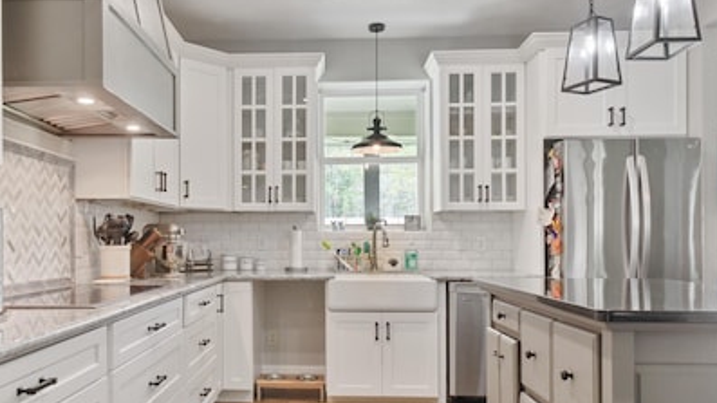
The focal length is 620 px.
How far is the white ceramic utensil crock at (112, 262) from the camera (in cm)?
346.4
